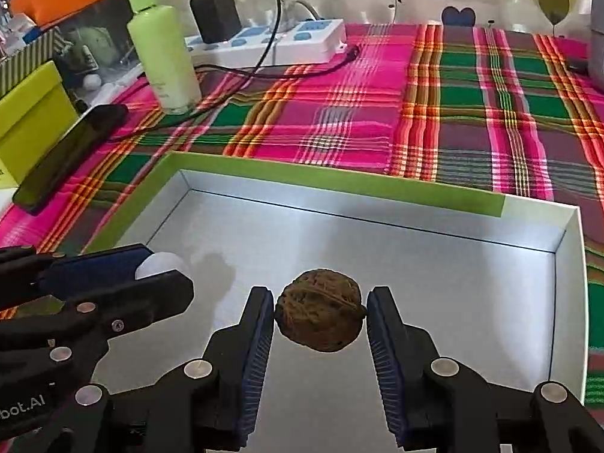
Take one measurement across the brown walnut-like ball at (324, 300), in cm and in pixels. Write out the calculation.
True size ≈ 2.7 cm
Edge pixels: (307, 346), (335, 272)
Apparent size = √((335 − 307)² + (346 − 272)²) = 79 px
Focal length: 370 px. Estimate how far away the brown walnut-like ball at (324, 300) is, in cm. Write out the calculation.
Depth = focal length × true size ÷ apparent size = 370 × 2.7 ÷ 79 = 12.6 cm
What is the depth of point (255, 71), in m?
0.384
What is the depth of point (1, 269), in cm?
11.8
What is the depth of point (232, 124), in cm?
30.9
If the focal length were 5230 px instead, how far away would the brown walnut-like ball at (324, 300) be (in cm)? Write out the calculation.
Depth = focal length × true size ÷ apparent size = 5230 × 2.7 ÷ 79 = 178.7 cm
